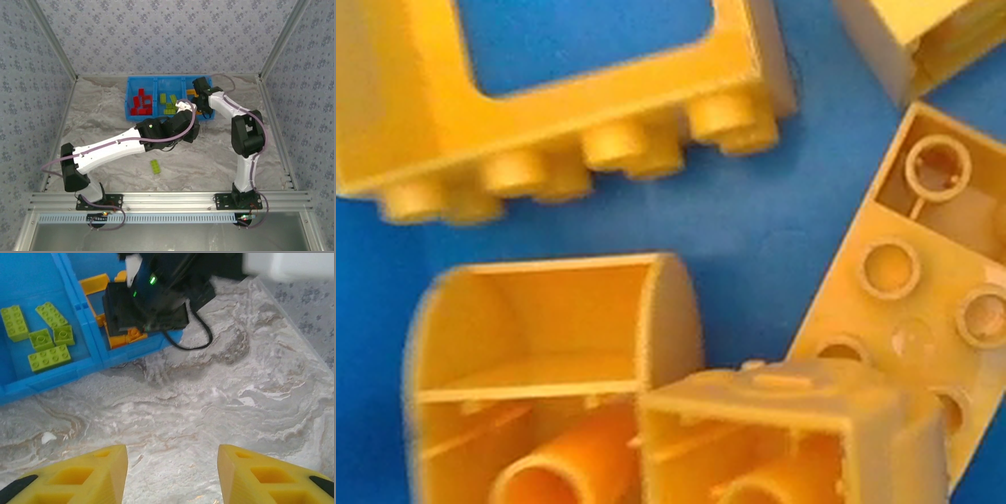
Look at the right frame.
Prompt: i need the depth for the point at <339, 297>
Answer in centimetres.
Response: 14.0 cm

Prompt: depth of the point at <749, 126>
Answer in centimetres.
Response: 12.5 cm

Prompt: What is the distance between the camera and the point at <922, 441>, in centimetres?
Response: 9.8 cm

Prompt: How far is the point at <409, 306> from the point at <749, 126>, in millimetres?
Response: 67 mm

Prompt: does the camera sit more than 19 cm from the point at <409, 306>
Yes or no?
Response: no

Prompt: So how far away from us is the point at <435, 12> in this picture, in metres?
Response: 0.158 m

